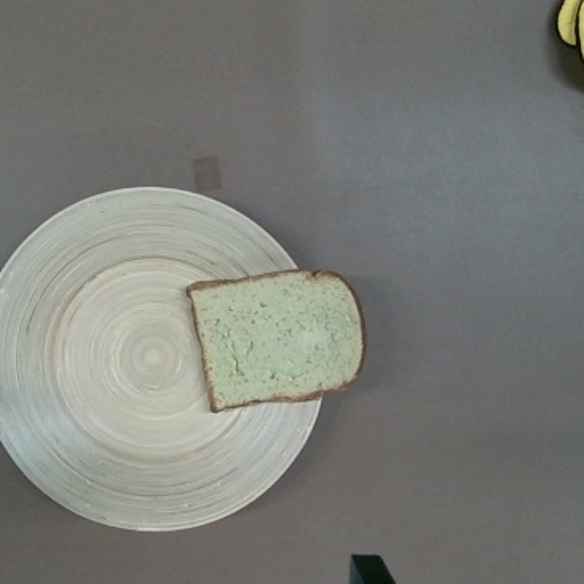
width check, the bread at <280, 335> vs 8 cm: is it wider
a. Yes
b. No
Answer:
a
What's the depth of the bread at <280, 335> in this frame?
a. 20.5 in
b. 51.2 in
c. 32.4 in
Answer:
a
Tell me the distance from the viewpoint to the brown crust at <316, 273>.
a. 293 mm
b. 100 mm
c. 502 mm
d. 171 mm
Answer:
c
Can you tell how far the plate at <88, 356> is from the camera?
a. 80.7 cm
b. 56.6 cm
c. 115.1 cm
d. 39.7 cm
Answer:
b
